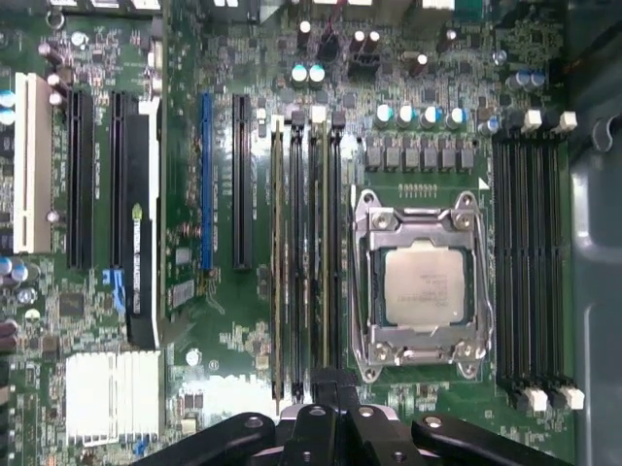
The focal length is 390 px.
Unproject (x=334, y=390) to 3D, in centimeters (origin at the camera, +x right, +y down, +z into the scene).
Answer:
(0.9, 5.2, 13.1)

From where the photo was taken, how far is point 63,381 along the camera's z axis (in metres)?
0.194

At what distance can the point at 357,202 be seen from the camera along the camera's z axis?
0.209 metres

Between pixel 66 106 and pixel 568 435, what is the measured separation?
0.324 m

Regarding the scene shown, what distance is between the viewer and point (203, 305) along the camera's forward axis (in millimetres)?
201

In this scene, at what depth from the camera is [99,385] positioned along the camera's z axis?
187 millimetres

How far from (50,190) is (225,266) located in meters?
0.096

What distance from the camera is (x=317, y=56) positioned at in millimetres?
208

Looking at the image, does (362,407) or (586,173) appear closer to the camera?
(362,407)

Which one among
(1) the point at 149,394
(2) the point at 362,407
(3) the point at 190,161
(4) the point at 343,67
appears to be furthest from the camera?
(4) the point at 343,67

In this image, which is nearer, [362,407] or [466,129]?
[362,407]

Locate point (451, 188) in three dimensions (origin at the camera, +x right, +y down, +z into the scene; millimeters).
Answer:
(79, -28, 214)

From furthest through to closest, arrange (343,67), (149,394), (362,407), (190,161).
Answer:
(343,67) > (149,394) > (190,161) > (362,407)

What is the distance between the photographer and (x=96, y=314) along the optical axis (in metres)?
0.197

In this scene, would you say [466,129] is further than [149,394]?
Yes

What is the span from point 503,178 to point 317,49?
125mm

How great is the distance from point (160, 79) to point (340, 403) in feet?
0.433

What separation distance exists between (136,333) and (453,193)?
0.172 meters

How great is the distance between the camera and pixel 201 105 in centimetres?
19.6

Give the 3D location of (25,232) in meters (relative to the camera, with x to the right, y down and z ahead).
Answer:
(-0.135, -0.003, 0.181)

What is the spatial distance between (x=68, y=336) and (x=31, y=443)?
0.184ft

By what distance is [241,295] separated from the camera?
0.203m

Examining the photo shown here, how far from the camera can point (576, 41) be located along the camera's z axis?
0.702 feet
